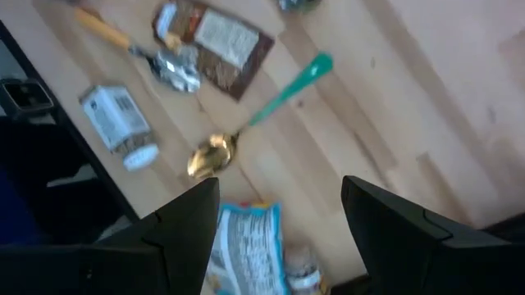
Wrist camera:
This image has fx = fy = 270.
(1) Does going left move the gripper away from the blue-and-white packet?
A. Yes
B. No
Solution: B.
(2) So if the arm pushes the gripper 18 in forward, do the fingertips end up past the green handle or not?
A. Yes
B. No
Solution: A.
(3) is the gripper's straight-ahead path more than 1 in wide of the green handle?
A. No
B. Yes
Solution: A.
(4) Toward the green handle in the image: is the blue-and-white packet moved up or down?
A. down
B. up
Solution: B.
